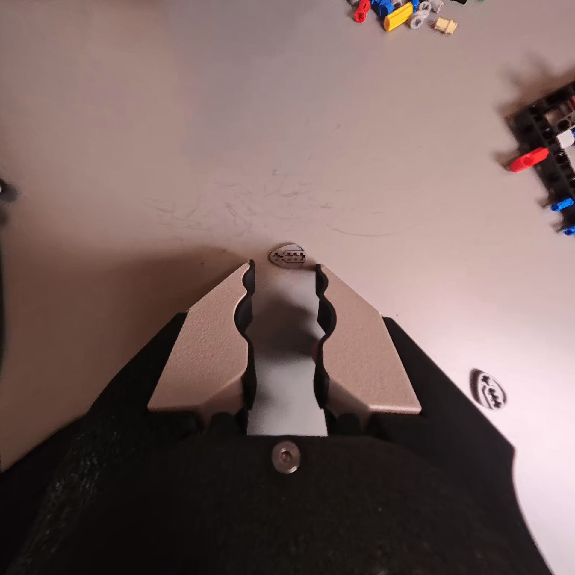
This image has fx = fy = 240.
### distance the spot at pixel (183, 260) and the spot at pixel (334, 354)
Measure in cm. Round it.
13 cm

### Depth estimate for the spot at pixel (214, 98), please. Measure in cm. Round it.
16 cm

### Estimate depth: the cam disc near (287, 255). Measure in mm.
158 mm

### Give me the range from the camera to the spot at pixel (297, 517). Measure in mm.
42 mm

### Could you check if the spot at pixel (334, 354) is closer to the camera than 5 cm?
no

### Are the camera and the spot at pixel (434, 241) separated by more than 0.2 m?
no

